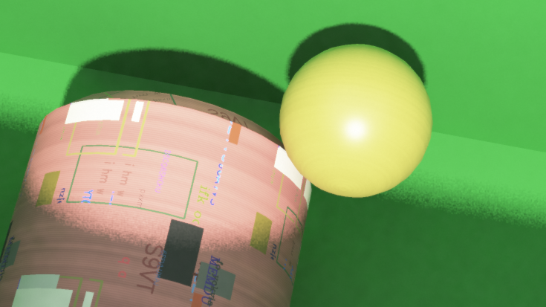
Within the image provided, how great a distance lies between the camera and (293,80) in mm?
334

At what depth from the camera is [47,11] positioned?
0.396m

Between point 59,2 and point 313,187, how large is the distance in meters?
0.105

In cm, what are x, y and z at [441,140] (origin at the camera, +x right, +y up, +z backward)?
(5.9, 0.4, -42.1)

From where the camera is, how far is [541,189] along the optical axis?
0.415 m

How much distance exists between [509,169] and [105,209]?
0.162 m

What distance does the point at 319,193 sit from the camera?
1.350ft

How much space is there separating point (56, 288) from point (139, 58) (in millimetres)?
124

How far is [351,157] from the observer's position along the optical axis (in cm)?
32.0

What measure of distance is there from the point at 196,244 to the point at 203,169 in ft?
0.069

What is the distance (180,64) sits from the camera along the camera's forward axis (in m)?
0.412

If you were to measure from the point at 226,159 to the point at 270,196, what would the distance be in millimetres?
17

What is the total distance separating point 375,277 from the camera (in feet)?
1.311

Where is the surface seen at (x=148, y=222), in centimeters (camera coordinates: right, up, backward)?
(-3.2, -1.8, -31.5)

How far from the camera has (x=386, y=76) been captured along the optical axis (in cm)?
32.2

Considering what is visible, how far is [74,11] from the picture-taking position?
39.3 cm

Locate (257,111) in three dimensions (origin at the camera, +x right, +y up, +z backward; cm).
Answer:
(-0.5, 1.5, -42.3)

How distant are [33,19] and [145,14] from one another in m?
0.043
